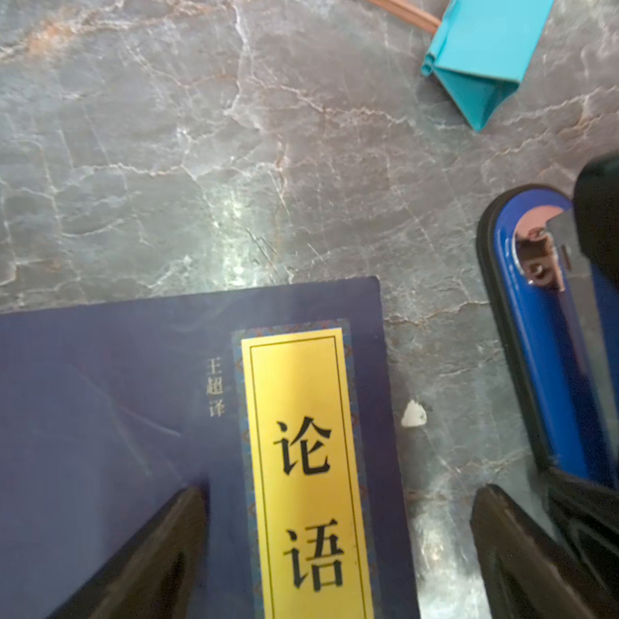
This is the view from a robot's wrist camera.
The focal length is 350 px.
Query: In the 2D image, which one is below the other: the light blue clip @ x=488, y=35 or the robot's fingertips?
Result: The robot's fingertips
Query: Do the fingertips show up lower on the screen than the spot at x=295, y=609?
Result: No
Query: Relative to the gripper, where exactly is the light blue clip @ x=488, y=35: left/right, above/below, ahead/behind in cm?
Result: Right by 4.9 cm, then up by 11.1 cm, then forward by 7.6 cm
